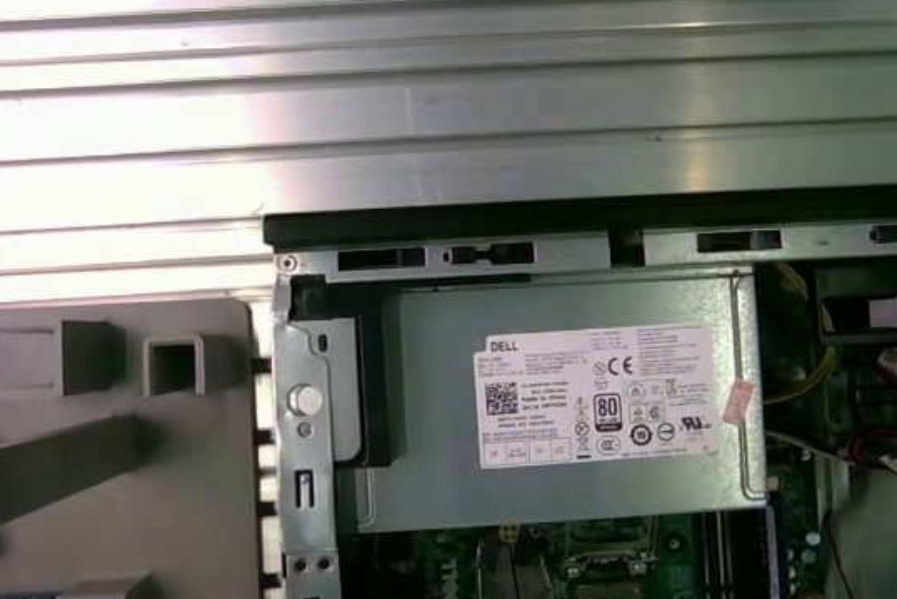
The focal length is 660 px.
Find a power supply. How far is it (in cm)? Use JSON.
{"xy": [556, 404], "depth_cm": 21.3}
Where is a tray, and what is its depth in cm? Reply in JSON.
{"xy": [90, 471], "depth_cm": 31.7}
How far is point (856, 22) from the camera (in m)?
0.382
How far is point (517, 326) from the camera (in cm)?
21.4
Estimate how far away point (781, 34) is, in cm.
38.1
